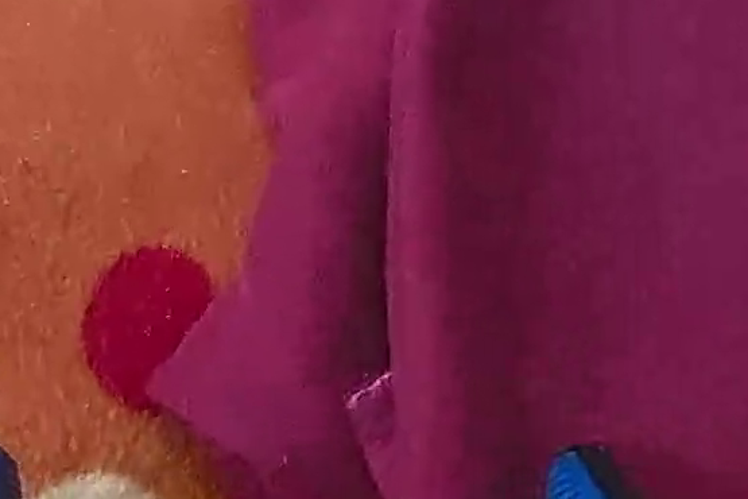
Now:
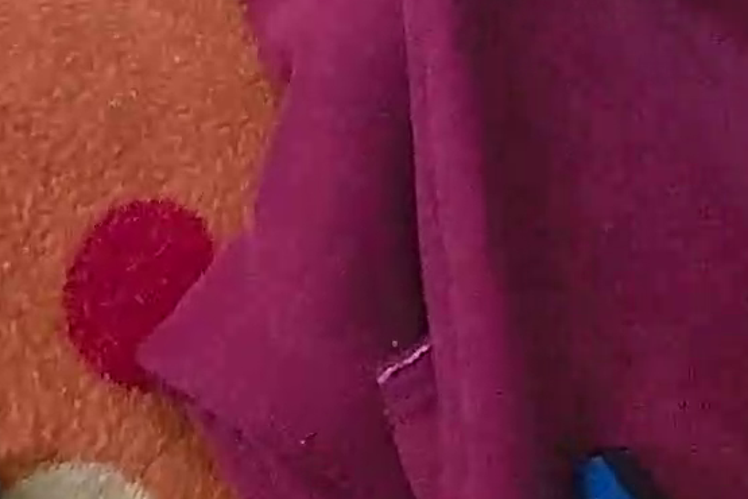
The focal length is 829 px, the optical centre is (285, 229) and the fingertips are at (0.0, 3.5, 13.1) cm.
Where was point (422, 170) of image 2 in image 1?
[389, 221]
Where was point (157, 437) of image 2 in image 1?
[166, 453]
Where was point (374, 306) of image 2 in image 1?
[349, 337]
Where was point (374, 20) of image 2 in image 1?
[362, 82]
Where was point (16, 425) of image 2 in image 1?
[46, 438]
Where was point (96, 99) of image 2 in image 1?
[108, 156]
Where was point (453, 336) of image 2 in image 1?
[413, 362]
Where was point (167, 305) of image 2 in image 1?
[173, 339]
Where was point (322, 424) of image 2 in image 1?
[305, 443]
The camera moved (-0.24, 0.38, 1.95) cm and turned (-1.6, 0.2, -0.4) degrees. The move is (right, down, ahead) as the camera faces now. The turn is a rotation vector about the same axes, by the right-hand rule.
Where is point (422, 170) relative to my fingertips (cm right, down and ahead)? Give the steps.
Same point in image 1: (389, 221)
Lens distortion: small
With the camera's turn undone = (389, 221) rotated by (1.6, -0.2, 0.4) degrees = (386, 199)
Shift in x = 386 - 422 = -36 px
Pixels from centre = 386 - 285 = 101 px
Depth = (focal length * move right - pixels from centre * move ahead) / shift = (829 * (-0.24) - 101 * 1.95) / (-36) = (-198.96 - 196.95) / (-36) = -395.91 / (-36) = 11.0 cm
Right of the camera = (x - centre x) * depth / focal length = (422 - 285) * 11.0 / 829 = 1.8 cm
Down from the camera = (y - centre y) * depth / focal length = (170 - 229) * 11.0 / 829 = -0.8 cm
Offset = (right, down, depth) - fingertips = (1.8, -0.8, 11.0) - (0.0, 3.5, 13.1) = (1.8, -4.3, -2.1) cm
Between the fingers? no
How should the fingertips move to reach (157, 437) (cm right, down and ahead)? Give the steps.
Same point in image 1: (166, 453)
Lens distortion: small
With the camera's turn undone = (166, 453) rotated by (1.6, -0.2, 0.4) degrees = (162, 428)
Shift in y = 428 - 437 = -9 px, too small to triangulate
Depth ~ 12.3 cm
Right of the camera ~ -2.0 cm
Down from the camera ~ 3.2 cm
Offset = (right, down, depth) - fingertips = (-2.0, 3.2, 12.3) - (0.0, 3.5, 13.1) = (-2.0, -0.3, -0.8) cm
Between the fingers? yes
